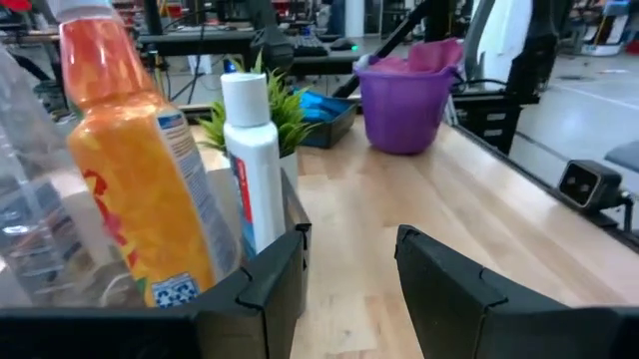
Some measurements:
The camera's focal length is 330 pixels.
Is the orange spray bottle at x=131, y=189 found on the right side of the jaws from the camera's view?

no

How far should the end effector advance along its axis to be level with the orange spray bottle at x=131, y=189? I need it in inches.

3.2 inches

